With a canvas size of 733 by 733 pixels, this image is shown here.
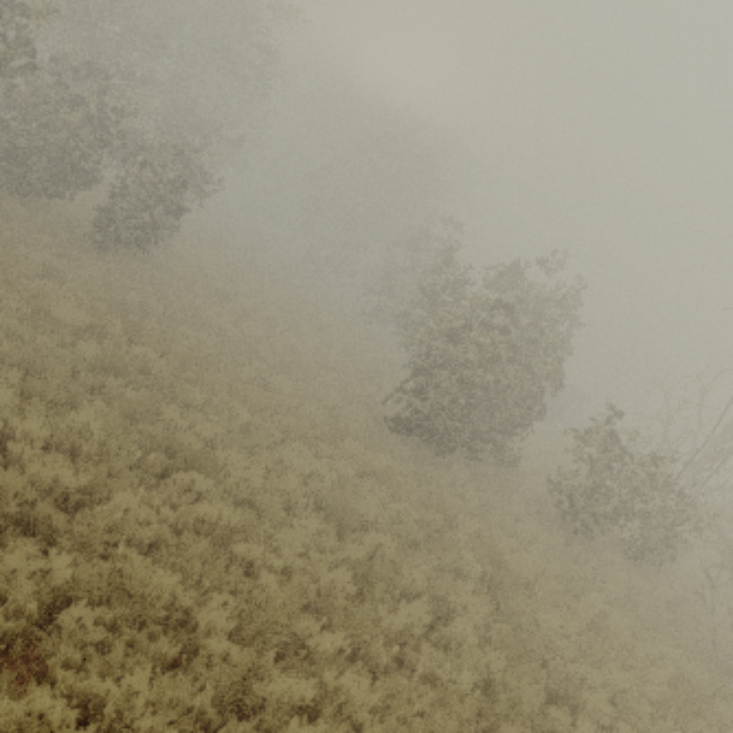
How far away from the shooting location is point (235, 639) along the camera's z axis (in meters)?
8.13

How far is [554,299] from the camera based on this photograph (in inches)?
924

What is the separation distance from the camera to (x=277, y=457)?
44.8 ft

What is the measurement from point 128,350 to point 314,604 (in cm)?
722

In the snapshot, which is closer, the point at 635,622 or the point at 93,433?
the point at 93,433

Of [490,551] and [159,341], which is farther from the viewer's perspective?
[159,341]

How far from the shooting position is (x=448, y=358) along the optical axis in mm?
18456

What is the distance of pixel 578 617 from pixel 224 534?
699 cm

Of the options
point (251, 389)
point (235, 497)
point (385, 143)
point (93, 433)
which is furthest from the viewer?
point (385, 143)

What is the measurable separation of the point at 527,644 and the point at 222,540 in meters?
5.26

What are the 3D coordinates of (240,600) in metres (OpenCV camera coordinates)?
(-1.39, 2.73, 8.47)

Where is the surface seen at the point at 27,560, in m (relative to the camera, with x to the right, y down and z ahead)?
(-3.40, 2.02, 7.92)

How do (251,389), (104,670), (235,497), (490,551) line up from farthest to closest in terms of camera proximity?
(251,389) > (490,551) > (235,497) > (104,670)

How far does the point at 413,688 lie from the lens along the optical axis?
8596mm

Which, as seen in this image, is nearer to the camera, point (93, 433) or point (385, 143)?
point (93, 433)

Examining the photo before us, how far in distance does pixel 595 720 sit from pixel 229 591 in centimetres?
582

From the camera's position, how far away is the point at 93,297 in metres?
17.9

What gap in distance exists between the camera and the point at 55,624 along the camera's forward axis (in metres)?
7.43

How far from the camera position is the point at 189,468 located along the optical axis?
11.4m

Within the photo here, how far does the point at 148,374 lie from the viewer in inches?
587

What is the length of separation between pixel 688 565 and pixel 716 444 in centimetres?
623
